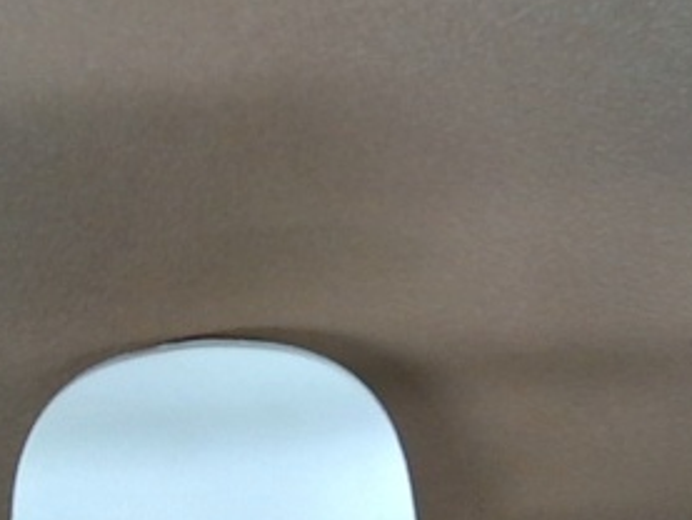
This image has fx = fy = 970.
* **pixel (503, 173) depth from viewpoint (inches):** 5.4
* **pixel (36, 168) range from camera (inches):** 5.2
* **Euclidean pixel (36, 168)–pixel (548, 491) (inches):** 3.5
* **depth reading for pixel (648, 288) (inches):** 5.6
